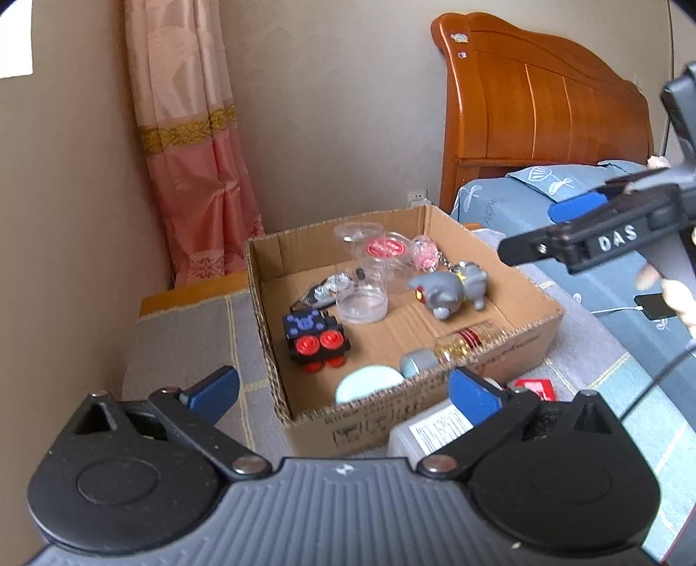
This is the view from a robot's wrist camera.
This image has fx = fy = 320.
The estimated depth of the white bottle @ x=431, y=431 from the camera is 18.6 centimeters.
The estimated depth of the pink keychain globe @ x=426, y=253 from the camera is 36.4 centimeters.
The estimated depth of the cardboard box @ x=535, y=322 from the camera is 22.8 centimeters.
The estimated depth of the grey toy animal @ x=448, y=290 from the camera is 29.7 centimeters.
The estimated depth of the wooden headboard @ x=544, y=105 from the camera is 92.8 centimeters.
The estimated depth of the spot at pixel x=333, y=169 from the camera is 104.9 centimeters.
